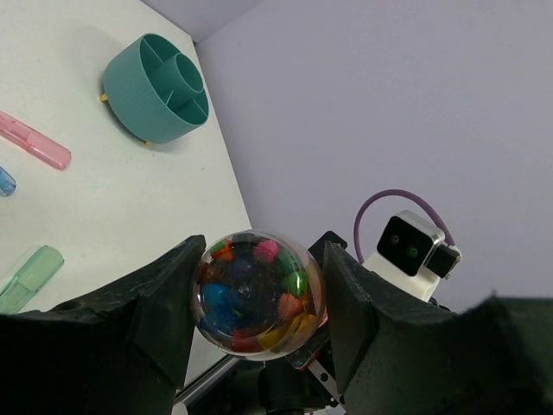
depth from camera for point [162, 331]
0.095 m
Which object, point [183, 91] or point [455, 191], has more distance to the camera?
point [455, 191]
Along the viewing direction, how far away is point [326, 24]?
0.736 m
